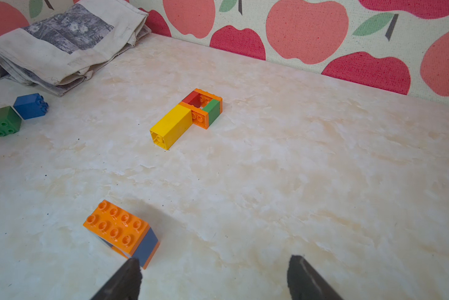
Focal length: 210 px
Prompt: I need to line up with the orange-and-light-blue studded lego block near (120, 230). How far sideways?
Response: 9.8 centimeters to the left

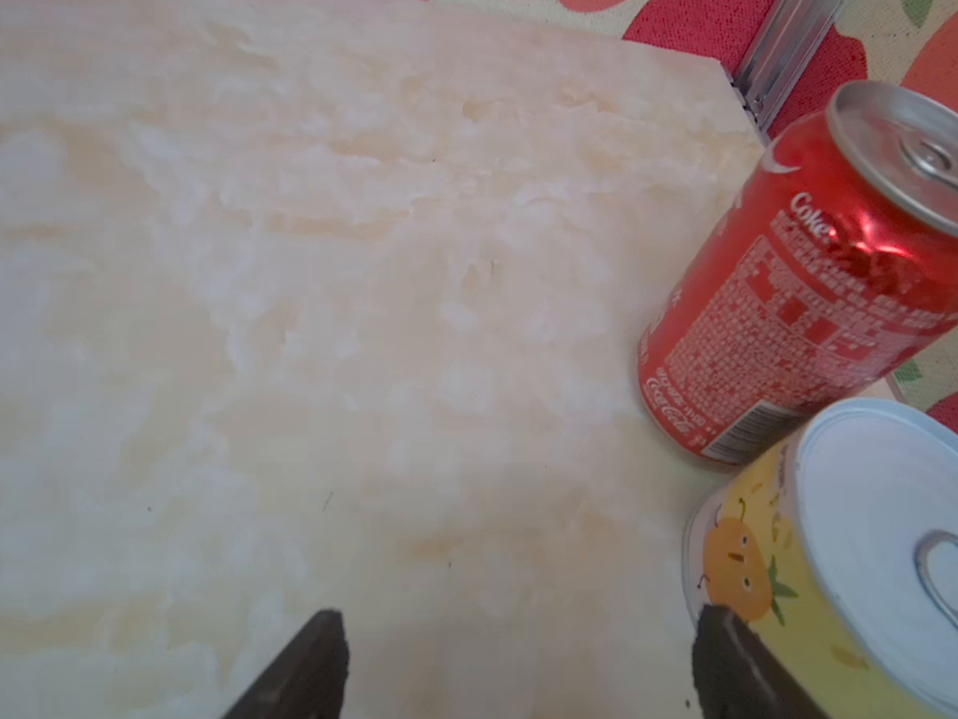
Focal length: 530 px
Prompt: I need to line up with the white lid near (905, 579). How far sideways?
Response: 9.7 centimeters to the right

